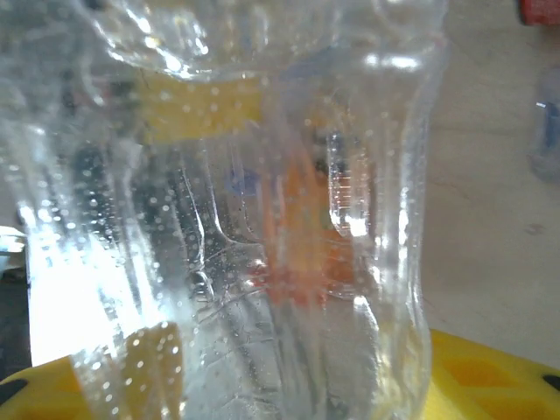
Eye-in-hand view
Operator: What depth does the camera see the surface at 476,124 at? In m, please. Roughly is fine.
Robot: I'd estimate 0.21m.
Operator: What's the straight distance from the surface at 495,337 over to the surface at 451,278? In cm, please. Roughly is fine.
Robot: My estimate is 4cm.
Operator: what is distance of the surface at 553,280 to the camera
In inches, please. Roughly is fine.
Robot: Its depth is about 7in.
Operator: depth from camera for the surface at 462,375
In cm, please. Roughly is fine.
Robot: It's 7cm away.
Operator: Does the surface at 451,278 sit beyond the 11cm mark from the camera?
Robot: Yes
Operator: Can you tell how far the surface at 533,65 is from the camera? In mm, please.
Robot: I'd say 191mm.
